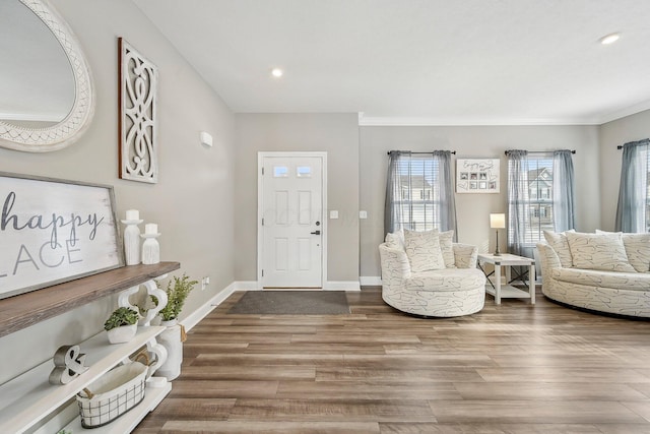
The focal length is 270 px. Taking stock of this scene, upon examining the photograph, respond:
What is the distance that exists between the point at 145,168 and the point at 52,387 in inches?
55.0

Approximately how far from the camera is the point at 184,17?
2074 millimetres

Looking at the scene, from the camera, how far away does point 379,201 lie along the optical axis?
431 centimetres

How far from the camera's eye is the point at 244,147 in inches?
158

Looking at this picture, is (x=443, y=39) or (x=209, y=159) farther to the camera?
(x=209, y=159)

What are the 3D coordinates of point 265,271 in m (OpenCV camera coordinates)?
(-0.87, 0.81, 4.04)

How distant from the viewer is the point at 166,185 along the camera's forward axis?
2.29m

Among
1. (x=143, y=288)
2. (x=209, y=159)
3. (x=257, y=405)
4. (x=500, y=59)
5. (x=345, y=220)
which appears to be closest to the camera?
(x=257, y=405)

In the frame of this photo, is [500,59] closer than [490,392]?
No

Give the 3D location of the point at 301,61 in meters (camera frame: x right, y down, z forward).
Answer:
(-0.23, -1.50, 2.65)

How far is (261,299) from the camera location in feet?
11.8

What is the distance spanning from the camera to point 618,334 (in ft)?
8.46

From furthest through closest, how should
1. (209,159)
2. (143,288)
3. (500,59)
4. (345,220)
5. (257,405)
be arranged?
(345,220)
(209,159)
(500,59)
(143,288)
(257,405)

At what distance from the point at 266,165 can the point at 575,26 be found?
3.45m

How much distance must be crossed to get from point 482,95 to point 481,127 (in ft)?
3.38

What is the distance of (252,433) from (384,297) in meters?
2.26

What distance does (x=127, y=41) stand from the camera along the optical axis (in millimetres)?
1862

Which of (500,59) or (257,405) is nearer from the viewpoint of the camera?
(257,405)

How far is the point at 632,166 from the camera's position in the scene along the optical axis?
150 inches

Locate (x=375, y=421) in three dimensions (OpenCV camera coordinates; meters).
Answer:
(0.28, 1.13, 1.52)

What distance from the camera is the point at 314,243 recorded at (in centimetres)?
403

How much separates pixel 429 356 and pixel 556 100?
3.64 meters

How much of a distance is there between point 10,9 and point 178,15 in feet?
3.75
